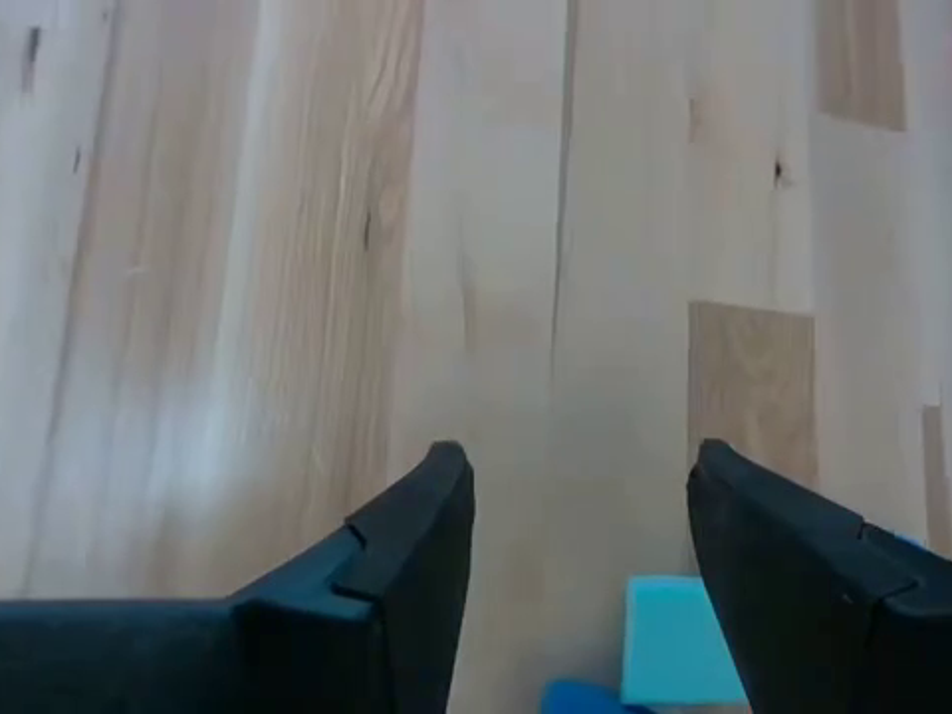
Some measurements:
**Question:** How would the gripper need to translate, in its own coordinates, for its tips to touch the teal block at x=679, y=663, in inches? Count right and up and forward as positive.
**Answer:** 1.2, -2.8, 1.2

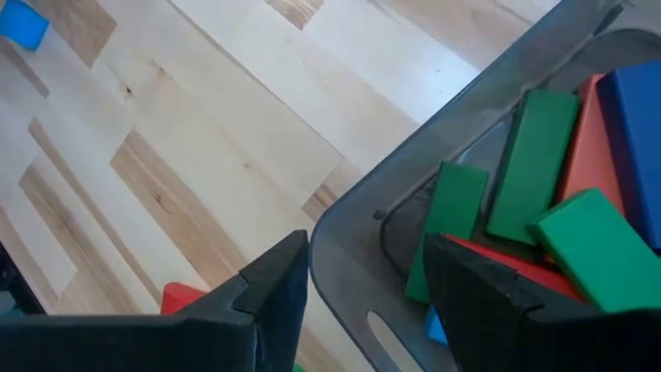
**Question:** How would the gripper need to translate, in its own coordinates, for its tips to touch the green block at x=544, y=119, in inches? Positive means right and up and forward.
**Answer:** 3.5, 1.2, 2.6

